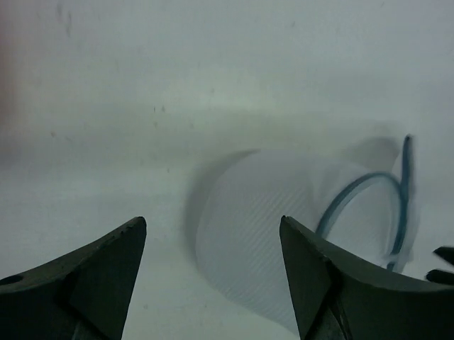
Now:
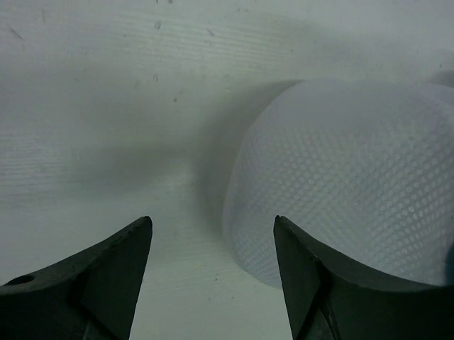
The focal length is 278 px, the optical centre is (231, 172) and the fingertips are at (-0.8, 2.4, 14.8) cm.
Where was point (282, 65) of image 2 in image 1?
[243, 140]
